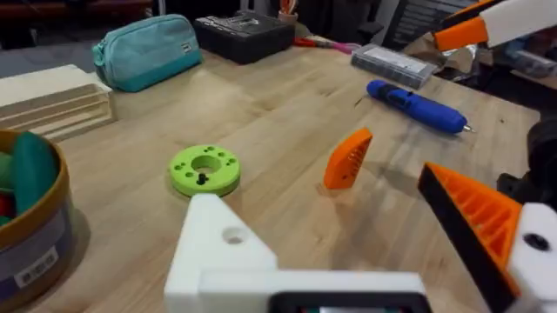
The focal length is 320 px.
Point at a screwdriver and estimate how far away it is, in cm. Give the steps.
Position in the image: (439, 116)
Edges: (367, 87), (475, 131)
Size in the image = sqrt((475 - 367)^2 + (131 - 87)^2) = 117 px
True size ≈ 22.9 cm
Distance from the camera = focal length * true size / size in the image = 320 * 22.9 / 117 = 62.6 cm
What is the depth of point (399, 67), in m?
0.781
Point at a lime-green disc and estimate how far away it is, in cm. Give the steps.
Position in the image: (204, 166)
Edges: (169, 170), (239, 170)
Size in the image = 239 - 169 = 70 px
True size ≈ 8.5 cm
Distance from the camera = focal length * true size / size in the image = 320 * 8.5 / 70 = 38.9 cm
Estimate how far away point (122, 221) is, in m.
0.341
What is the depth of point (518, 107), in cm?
78.3
